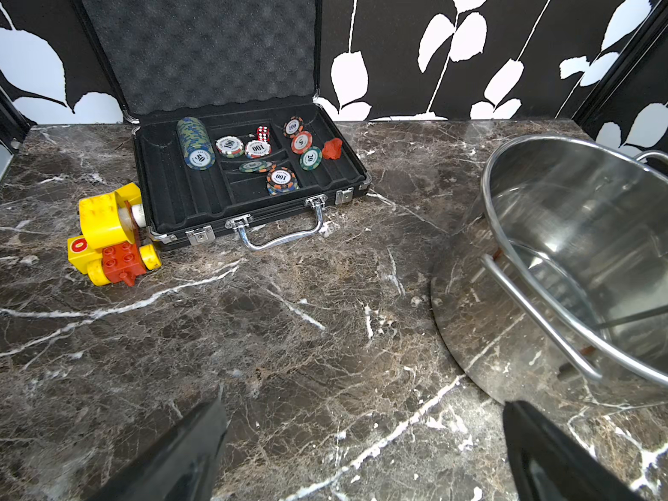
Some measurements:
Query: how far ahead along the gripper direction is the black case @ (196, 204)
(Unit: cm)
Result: 29.9 cm.
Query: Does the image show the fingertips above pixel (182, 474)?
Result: Yes.
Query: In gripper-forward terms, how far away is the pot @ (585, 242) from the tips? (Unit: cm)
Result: 29.3 cm.
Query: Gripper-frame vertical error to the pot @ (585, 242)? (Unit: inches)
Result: Down 3.2 in.
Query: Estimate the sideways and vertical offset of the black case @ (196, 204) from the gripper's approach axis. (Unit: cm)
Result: Left 21.6 cm, down 3.3 cm.
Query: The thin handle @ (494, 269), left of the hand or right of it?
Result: Right.
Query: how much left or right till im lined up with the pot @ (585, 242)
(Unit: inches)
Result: Right 12.0 in.
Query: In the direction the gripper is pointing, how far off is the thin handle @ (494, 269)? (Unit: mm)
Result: 128 mm.
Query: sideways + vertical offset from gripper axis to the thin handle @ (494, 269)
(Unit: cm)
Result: Right 10.1 cm, down 2.4 cm.
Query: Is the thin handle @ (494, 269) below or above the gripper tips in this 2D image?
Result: Above.
